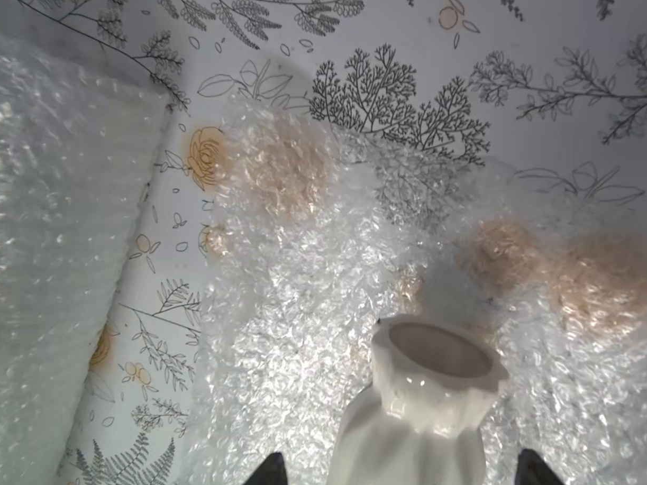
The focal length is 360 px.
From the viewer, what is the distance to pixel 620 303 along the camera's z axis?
11.9 centimetres

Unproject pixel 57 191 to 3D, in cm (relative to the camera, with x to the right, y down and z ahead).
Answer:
(-10.2, -1.8, 16.8)

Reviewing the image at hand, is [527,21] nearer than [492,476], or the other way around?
[527,21]

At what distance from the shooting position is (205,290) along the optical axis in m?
0.208

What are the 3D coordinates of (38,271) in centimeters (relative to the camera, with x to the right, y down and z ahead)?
(-11.7, 1.3, 17.8)

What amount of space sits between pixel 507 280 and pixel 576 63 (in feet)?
0.264

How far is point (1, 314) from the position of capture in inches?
7.05

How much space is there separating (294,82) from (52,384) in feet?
0.605

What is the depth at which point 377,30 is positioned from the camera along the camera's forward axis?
15.1cm

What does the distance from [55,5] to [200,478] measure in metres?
0.255

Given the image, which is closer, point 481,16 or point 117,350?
point 481,16

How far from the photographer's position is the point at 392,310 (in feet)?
0.533

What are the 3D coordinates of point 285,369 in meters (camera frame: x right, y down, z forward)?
(-0.018, 0.063, 0.193)

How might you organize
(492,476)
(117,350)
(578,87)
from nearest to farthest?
1. (578,87)
2. (492,476)
3. (117,350)

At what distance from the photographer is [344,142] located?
0.534 ft

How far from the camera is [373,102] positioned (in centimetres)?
15.5

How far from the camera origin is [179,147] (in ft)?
0.664

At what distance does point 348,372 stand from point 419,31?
146 millimetres

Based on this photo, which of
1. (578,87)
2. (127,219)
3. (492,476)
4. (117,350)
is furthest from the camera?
(117,350)

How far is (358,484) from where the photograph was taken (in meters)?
0.113

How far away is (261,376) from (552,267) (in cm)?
15.6

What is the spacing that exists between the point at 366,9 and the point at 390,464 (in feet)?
0.530
